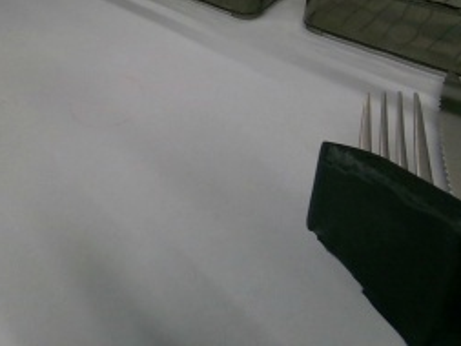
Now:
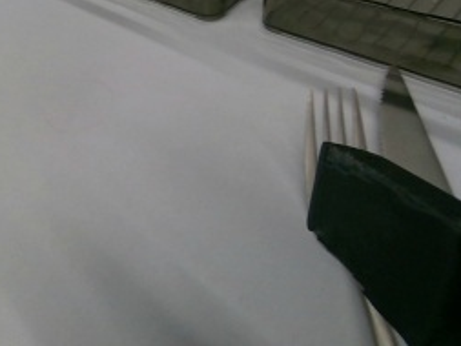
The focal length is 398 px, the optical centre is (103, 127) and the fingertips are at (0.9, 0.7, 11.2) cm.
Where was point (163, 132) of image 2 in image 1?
[195, 132]
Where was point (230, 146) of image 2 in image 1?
[270, 150]
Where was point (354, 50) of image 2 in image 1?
[406, 54]
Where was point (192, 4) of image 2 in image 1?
[228, 1]
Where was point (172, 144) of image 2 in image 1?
[205, 145]
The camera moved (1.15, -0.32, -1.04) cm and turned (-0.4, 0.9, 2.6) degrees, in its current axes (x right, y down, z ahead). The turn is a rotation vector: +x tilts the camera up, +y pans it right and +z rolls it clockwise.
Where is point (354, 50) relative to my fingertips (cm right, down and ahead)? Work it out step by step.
In image 1: (406, 54)
Lens distortion: small
Without the rotation = (406, 54) rotated by (0.4, -0.9, -2.6) degrees = (393, 39)
Shift in x = 393 - 354 = 39 px
Pixels from centre = 393 - 103 = 290 px
Depth = (focal length × move right - pixels from centre × move ahead) / shift = (398 × 1.15 - 290 × (-1.04)) / 39 = (457.7 - (-301.6)) / 39 = 759.3 / 39 = 19.5 cm
Right of the camera = (x - centre x) × depth / focal length = (354 - 103) × 19.5 / 398 = 12.3 cm
Down from the camera = (y - centre y) × depth / focal length = (50 - 127) × 19.5 / 398 = -3.8 cm
Offset = (right, down, depth) - fingertips = (12.3, -3.8, 19.5) - (0.9, 0.7, 11.2) = (11.4, -4.5, 8.3) cm
Is that point where the fingertips would close? no
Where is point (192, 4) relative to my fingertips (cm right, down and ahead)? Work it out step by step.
In image 1: (228, 1)
Lens distortion: small
Without the rotation = (228, 1) rotated by (0.4, -0.9, -2.6) degrees = (216, -7)
Shift in x = 216 - 192 = 24 px
Pixels from centre = 216 - 103 = 113 px
Depth = (focal length × move right - pixels from centre × move ahead) / shift = (398 × 1.15 - 113 × (-1.04)) / 24 = (457.7 - (-117.52)) / 24 = 575.22 / 24 = 24.0 cm
Right of the camera = (x - centre x) × depth / focal length = (192 - 103) × 24.0 / 398 = 5.4 cm
Down from the camera = (y - centre y) × depth / focal length = (4 - 127) × 24.0 / 398 = -7.4 cm
Offset = (right, down, depth) - fingertips = (5.4, -7.4, 24.0) - (0.9, 0.7, 11.2) = (4.5, -8.1, 12.8) cm
Is that point where the fingertips would close? no
